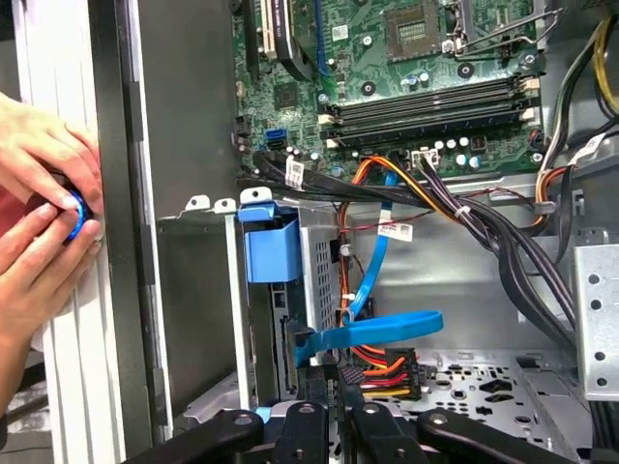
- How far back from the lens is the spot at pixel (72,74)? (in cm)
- It's roughly 43.7 cm from the lens.
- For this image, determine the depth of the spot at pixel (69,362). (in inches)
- 17.6 in.
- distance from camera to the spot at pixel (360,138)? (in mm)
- Roughly 299 mm from the viewpoint.
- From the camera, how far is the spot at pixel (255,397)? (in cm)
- 20.5 cm, roughly.
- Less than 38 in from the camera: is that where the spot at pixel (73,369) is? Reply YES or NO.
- YES
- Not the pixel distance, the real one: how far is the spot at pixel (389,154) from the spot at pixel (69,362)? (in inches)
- Looks like 17.0 in.
